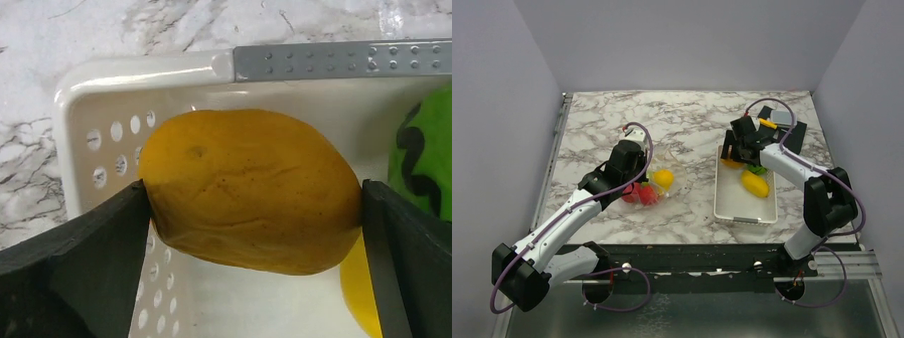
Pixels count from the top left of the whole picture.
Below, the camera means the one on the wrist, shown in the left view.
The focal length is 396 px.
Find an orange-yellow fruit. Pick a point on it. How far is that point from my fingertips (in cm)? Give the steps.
Where the fingertips would meet: pixel (263, 191), depth ≈ 14.9 cm
Orange-yellow fruit: pixel (251, 168), depth ≈ 12.9 cm
Ahead = object depth − fingertip depth = 12.9 − 14.9 = -2.0 cm
Right of the fingertips ≈ -0.3 cm
Down from the fingertips ≈ -1.0 cm
Total distance = √(ahead² + right² + down²) = √((-2.0)² + (-0.3)² + (-1.0)²) = 2.3 cm
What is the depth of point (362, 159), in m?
0.209
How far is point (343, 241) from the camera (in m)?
0.140
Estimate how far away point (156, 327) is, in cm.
19.5
